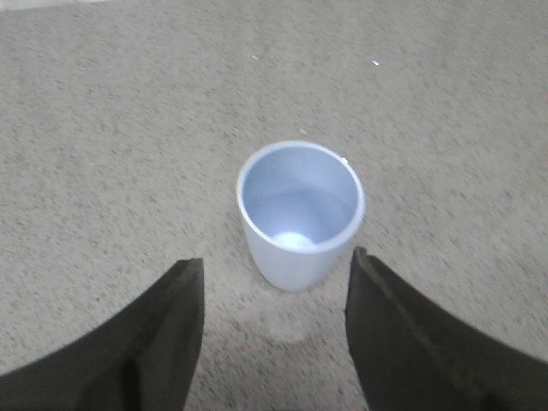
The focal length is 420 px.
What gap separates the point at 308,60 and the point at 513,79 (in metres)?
0.233

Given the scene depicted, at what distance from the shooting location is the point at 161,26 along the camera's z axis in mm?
515

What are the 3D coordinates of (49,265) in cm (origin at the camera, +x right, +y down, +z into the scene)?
(-18.3, 6.4, 34.3)

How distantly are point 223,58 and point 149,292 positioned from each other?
16.85 inches

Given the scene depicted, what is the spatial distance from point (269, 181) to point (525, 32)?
1.417ft

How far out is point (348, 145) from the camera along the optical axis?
42.0cm

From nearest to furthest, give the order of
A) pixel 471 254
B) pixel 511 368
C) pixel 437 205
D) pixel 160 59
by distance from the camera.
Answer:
pixel 511 368
pixel 471 254
pixel 437 205
pixel 160 59

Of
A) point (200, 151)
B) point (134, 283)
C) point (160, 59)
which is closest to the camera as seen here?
point (134, 283)

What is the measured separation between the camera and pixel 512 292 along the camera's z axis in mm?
341

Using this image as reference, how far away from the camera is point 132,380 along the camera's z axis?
72 millimetres

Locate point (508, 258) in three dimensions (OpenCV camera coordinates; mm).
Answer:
(197, 60, 357)

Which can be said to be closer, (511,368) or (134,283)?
(511,368)

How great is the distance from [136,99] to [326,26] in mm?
248

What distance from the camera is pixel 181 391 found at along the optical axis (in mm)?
98

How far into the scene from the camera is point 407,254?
0.357 meters

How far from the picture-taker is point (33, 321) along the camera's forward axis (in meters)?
0.318

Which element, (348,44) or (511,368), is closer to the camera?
(511,368)

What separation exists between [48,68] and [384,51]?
15.10 inches

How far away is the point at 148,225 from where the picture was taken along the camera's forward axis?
365mm

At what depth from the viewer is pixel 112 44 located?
49.3 centimetres

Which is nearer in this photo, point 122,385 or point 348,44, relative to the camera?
point 122,385

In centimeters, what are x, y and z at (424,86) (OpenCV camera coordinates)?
(16.7, -11.2, 47.0)

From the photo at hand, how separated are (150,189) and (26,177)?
11.5 cm
